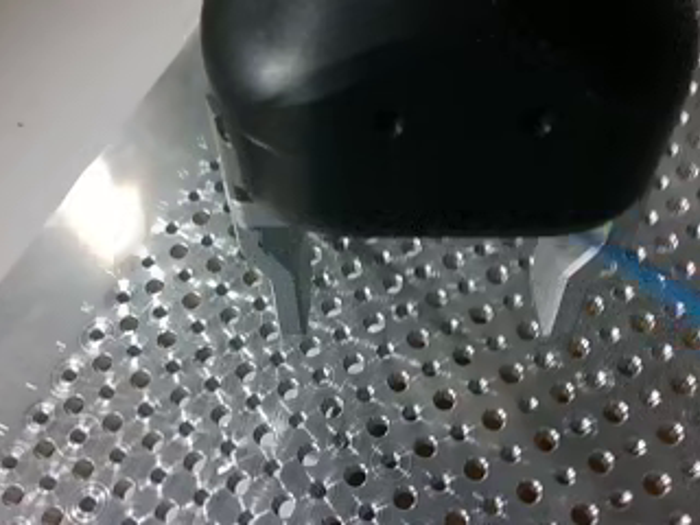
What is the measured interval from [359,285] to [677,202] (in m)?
0.14

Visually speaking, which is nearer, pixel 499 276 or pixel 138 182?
pixel 499 276

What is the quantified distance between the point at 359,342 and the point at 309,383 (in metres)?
0.03

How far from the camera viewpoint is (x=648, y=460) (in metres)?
0.24

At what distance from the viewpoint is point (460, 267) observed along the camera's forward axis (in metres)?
0.29

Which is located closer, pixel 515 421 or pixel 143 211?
pixel 515 421

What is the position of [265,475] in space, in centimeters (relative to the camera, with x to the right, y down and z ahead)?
(-3.2, 8.1, 25.4)

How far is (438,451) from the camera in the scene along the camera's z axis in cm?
24.8

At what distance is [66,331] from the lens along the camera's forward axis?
0.30 meters

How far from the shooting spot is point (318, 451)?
0.26 m

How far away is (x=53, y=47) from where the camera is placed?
1.54 m

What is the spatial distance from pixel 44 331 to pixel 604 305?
241 mm

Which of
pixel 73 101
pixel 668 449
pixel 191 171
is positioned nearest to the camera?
pixel 668 449

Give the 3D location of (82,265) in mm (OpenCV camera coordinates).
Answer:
(-124, 2, 315)

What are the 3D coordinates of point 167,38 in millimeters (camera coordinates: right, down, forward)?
(-410, -504, 1528)

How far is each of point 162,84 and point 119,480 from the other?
0.21 metres

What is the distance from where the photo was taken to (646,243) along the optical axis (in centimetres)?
27.9

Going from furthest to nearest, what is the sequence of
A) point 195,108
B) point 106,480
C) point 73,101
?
point 73,101 > point 195,108 > point 106,480

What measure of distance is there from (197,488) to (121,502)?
0.098 feet

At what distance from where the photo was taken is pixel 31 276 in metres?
0.32

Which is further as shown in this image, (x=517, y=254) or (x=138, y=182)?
(x=138, y=182)

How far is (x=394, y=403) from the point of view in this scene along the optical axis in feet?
0.85

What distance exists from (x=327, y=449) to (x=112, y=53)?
1.46m
